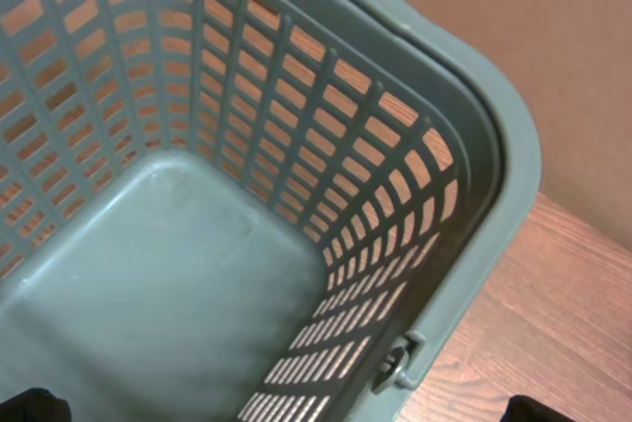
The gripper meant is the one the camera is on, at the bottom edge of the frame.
> Is the grey basket at column 180, row 199 to your left, gripper-wise? (yes/no)
Yes.
> Does the TCP fall short of the grey basket at column 180, row 199 after 26 cm along its heading? (yes/no)
Yes.
